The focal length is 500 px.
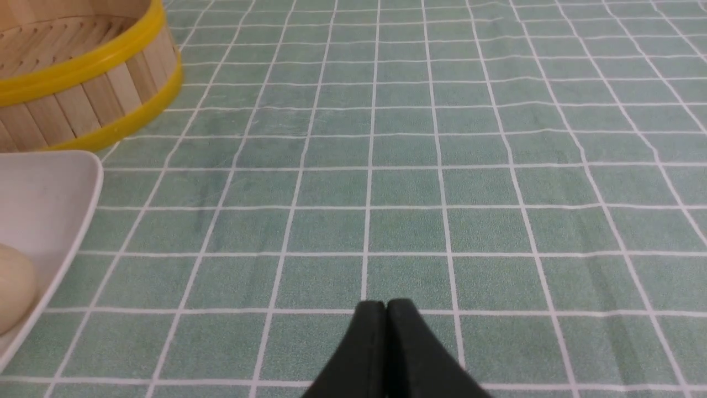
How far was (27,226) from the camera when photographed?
1.012ft

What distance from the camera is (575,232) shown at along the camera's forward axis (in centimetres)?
29.3

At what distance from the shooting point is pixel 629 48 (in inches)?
18.19

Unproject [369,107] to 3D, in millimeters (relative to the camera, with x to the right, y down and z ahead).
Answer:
(4, -82, 407)

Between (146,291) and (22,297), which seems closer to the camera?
(22,297)

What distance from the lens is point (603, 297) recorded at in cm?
25.9

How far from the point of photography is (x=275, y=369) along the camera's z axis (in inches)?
9.32

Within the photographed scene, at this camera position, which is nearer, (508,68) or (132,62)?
(132,62)

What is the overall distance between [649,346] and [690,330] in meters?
0.024

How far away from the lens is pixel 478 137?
1.209ft

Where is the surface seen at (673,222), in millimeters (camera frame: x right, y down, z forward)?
(182, 9, 296)

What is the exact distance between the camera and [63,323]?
0.262 m

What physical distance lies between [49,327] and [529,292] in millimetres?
251

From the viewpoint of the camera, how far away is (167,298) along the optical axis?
10.67 inches

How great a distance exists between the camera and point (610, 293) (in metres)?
0.260

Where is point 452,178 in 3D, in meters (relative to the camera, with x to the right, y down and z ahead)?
(0.059, -0.020, 0.334)

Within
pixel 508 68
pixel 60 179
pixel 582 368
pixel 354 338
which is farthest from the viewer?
pixel 508 68

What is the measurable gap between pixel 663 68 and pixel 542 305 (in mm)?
296

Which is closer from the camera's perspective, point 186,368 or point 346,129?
point 186,368

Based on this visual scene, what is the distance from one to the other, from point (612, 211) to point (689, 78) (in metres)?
0.198

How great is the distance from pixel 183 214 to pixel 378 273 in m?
0.135

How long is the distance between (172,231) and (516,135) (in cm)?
24.6

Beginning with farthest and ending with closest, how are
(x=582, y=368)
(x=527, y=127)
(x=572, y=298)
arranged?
1. (x=527, y=127)
2. (x=572, y=298)
3. (x=582, y=368)
